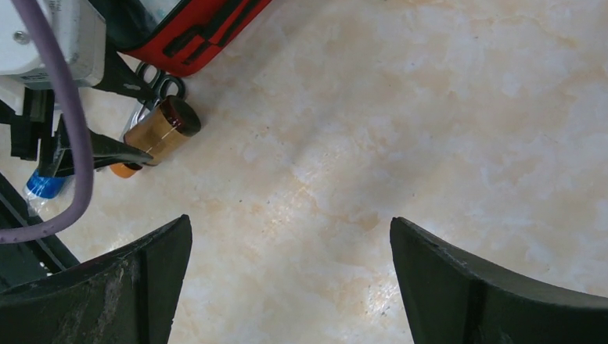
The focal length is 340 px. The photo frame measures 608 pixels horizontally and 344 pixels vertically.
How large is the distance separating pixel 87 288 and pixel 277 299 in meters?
0.291

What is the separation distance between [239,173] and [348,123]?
0.399 ft

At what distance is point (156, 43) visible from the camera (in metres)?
0.277

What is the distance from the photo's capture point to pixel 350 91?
1.046ft

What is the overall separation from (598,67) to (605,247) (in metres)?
0.146

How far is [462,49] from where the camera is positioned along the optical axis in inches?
11.63

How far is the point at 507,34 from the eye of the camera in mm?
286

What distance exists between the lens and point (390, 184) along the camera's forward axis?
314mm

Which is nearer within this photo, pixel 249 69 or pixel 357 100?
pixel 357 100

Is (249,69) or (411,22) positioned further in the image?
(249,69)

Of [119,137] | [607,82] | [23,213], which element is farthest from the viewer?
[23,213]

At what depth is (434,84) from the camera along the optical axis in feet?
0.989

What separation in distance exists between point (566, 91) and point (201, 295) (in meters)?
0.393

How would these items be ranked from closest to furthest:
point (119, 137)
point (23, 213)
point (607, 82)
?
point (607, 82)
point (119, 137)
point (23, 213)

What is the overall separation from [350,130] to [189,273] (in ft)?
0.759

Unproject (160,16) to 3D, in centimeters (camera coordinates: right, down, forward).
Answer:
(-14.6, -15.9, 34.3)

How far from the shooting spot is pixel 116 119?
0.382 m

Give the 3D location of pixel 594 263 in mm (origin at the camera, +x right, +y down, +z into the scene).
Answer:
(239, 76, 277)

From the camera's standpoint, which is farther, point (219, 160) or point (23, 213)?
point (23, 213)

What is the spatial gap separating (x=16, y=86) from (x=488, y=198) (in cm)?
34.8

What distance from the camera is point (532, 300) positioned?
0.062 metres

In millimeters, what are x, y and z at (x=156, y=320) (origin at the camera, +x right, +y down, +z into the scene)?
(-48, 48, 108)

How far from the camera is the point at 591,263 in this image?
0.911ft
